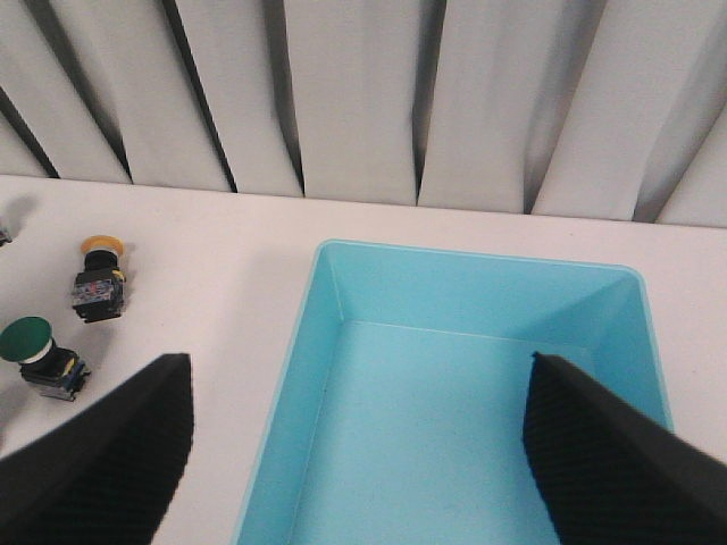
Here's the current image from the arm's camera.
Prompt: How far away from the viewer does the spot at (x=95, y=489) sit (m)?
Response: The spot at (x=95, y=489) sits about 0.076m away.

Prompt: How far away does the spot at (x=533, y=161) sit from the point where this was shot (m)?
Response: Its depth is about 0.562m.

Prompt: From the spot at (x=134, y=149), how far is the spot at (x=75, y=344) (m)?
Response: It's about 0.216m.

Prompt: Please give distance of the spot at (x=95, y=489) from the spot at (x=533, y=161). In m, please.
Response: Around 0.545m.

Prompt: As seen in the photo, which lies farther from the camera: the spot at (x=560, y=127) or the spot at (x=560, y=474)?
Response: Looks like the spot at (x=560, y=127).

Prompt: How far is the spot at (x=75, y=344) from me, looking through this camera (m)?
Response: The camera is 0.510m from the spot at (x=75, y=344).

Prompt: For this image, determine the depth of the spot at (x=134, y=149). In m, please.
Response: It's about 0.603m away.

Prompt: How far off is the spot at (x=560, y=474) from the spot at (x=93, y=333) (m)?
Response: About 0.505m, straight-line.

